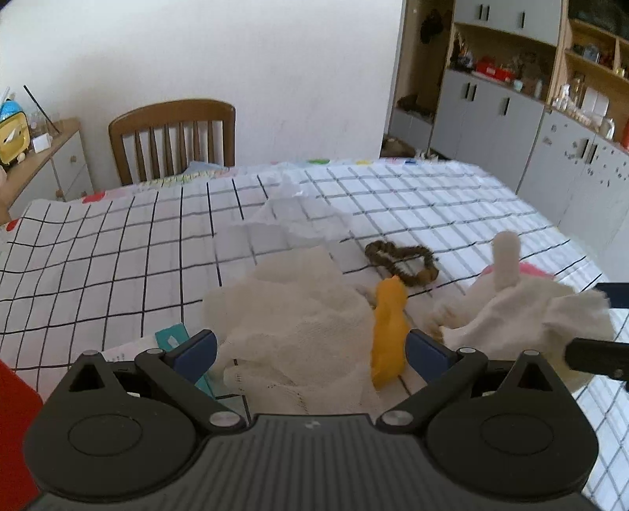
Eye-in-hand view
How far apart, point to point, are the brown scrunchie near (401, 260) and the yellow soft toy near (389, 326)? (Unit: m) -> 0.126 m.
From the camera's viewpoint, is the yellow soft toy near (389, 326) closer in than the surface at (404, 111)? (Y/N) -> Y.
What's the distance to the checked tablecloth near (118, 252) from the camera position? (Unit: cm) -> 28.7 cm.
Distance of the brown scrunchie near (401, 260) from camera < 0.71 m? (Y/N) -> Y.
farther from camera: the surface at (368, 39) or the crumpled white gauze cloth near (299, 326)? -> The surface at (368, 39).
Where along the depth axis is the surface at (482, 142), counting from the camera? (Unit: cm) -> 191.1 cm.
